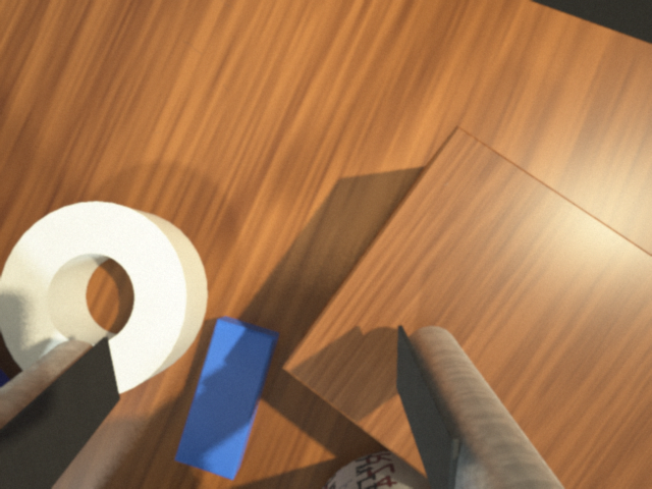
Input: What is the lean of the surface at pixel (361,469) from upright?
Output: about 0 deg
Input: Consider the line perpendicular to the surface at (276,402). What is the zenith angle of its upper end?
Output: about 0 deg
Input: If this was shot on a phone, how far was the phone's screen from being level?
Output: about 5 deg
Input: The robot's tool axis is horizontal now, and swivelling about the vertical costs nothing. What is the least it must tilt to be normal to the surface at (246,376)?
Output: about 90 deg
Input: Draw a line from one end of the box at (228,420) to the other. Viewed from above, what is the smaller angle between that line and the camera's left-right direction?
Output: about 74 deg
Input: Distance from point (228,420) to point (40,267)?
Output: about 86 millimeters
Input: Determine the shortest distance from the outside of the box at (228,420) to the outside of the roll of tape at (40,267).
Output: about 8 millimeters
